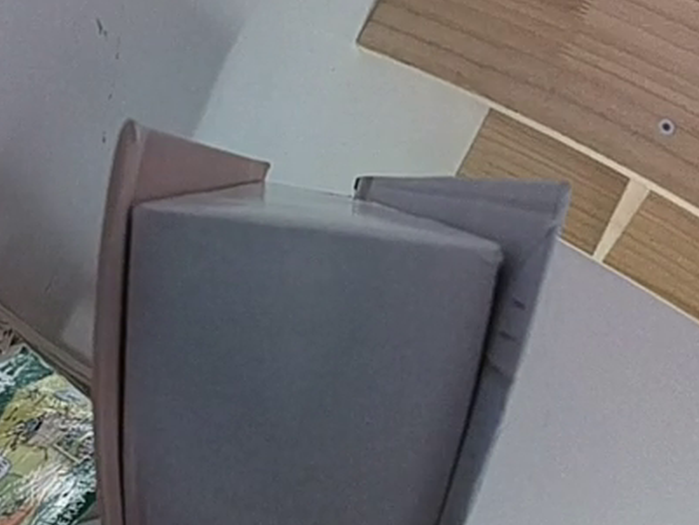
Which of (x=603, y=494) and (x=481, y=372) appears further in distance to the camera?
(x=603, y=494)

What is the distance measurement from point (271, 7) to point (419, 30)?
11.9 cm

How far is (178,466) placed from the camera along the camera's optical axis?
2.50 inches

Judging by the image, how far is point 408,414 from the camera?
0.07 meters

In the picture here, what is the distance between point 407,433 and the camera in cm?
6.5

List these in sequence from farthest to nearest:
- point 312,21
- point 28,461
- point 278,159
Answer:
point 278,159 > point 312,21 > point 28,461

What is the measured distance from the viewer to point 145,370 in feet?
0.20

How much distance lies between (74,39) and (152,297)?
0.19 metres

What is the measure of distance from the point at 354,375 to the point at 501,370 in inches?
0.65

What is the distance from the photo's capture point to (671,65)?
31.6 centimetres

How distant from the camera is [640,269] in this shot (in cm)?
66.0

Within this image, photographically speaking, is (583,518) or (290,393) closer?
(290,393)

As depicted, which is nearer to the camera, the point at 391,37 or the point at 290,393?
the point at 290,393

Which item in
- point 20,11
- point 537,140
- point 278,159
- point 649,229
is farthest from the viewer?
point 537,140

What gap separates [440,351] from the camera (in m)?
0.06

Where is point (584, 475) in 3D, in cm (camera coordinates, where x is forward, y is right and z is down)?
(87.8, 39.0, 34.0)

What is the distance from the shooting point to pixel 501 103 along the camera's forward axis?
1.155 ft

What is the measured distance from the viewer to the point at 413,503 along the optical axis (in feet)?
0.22

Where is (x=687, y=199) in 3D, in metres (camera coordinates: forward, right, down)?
(0.308, 0.197, -0.035)

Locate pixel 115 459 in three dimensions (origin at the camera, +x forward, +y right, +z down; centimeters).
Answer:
(6.3, -2.7, 2.3)

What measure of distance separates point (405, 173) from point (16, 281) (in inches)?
16.58

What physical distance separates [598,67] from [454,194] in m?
0.32

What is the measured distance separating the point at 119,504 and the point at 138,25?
0.720ft
